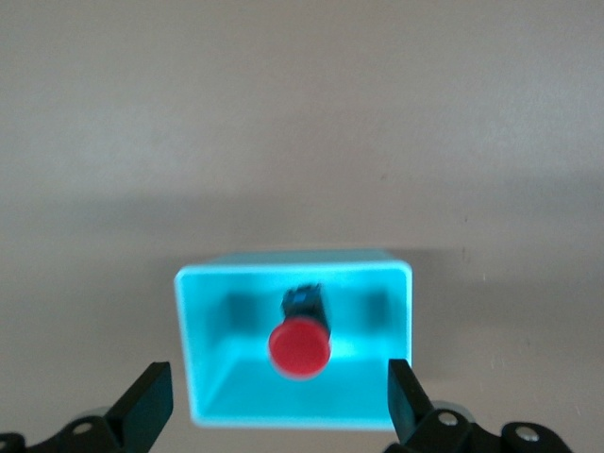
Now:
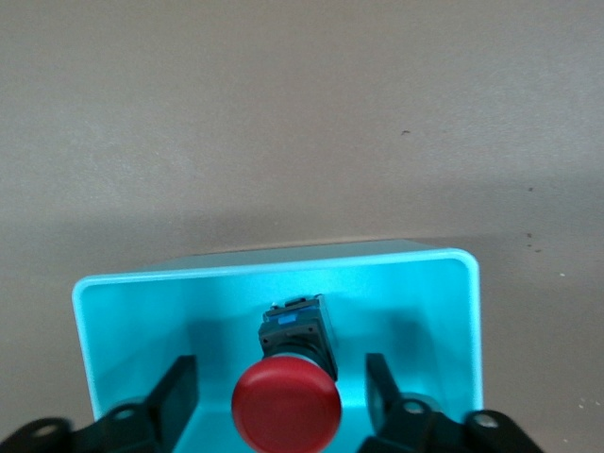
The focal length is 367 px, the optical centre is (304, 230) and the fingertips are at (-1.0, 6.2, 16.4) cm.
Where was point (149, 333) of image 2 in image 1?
[211, 303]
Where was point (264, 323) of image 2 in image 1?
[284, 301]
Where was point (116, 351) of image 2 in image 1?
[195, 316]
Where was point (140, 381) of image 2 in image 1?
[205, 335]
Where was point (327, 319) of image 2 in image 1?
[325, 299]
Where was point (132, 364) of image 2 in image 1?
[202, 324]
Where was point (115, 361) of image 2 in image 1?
[195, 322]
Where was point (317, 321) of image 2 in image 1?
[318, 301]
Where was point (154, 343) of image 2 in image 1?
[213, 310]
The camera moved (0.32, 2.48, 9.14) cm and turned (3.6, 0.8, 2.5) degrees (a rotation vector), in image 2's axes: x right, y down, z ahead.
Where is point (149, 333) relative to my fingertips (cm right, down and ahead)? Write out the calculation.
Same point in image 1: (211, 303)
Lens distortion: small
Without the rotation = (211, 303) rotated by (-3.6, -0.8, -2.5) degrees = (208, 332)
Disparity in x = 208 - 149 = 59 px
Pixels from centre = 208 - 304 = -96 px
Depth = (focal length × move right - pixels from centre × move ahead) / disparity = (367 × 0.32 - (-96) × 9.14) / 59 = (117.44 - (-877.44)) / 59 = 994.88 / 59 = 16.9 cm
Right of the camera = (x - centre x) × depth / focal length = (149 - 304) × 16.9 / 367 = -7.1 cm
Down from the camera = (y - centre y) × depth / focal length = (333 - 230) × 16.9 / 367 = 4.7 cm
From the fingertips = (right, down, depth) - fingertips = (-7.1, 4.7, 16.9) - (-1.0, 6.2, 16.4) = (-6.1, -1.5, 0.5) cm
Would closing now pinch that exact spot? no
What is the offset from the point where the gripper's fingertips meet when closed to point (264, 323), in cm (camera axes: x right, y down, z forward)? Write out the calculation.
Same point in image 1: (284, 301)
Lens distortion: small
Without the rotation = (284, 301) rotated by (-3.6, -0.8, -2.5) degrees = (282, 326)
Disparity in x = 282 - 264 = 18 px
Pixels from centre = 282 - 304 = -22 px
Depth = (focal length × move right - pixels from centre × move ahead) / disparity = (367 × 0.32 - (-22) × 9.14) / 18 = (117.44 - (-201.08)) / 18 = 318.52 / 18 = 17.7 cm
Right of the camera = (x - centre x) × depth / focal length = (264 - 304) × 17.7 / 367 = -1.9 cm
Down from the camera = (y - centre y) × depth / focal length = (323 - 230) × 17.7 / 367 = 4.5 cm
From the fingertips = (right, down, depth) - fingertips = (-1.9, 4.5, 17.7) - (-1.0, 6.2, 16.4) = (-0.9, -1.7, 1.3) cm
Would closing now pinch that exact spot? maybe
